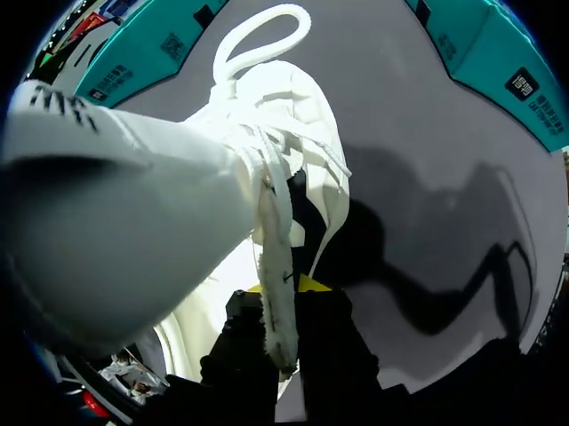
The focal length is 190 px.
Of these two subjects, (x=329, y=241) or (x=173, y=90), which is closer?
(x=329, y=241)

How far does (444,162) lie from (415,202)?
5.5cm

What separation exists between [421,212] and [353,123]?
10.1cm

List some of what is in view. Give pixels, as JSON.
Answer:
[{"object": "shoe", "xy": [284, 115]}]

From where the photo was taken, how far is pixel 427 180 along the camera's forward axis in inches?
5.29

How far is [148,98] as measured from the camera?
0.759ft

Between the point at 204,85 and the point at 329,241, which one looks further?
the point at 204,85

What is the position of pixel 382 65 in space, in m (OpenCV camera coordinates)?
(0.108, -0.157, 0.148)

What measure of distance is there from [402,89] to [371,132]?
0.238ft

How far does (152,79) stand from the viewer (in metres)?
0.218

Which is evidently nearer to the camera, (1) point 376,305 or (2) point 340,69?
(1) point 376,305

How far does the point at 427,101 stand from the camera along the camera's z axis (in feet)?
0.443

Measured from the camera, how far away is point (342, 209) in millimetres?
145

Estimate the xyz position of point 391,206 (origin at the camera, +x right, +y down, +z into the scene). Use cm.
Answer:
(8.9, 0.1, 14.2)

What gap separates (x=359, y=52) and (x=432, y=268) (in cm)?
24.3

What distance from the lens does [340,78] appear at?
0.158 meters

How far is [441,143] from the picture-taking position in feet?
0.430

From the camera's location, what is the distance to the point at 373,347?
0.435 feet
